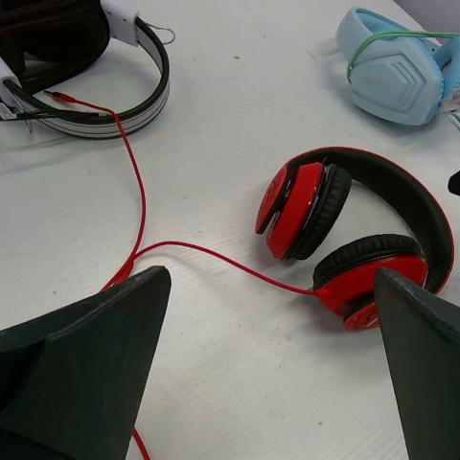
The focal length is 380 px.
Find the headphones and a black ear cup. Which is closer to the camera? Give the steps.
Headphones: at (406, 79), depth ≈ 42.4 cm
Black ear cup: at (333, 192), depth ≈ 28.3 cm
Depths: 28.3 < 42.4
Closer to the camera: black ear cup
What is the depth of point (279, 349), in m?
0.295
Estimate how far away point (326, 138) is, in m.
0.442
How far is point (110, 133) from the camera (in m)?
0.356
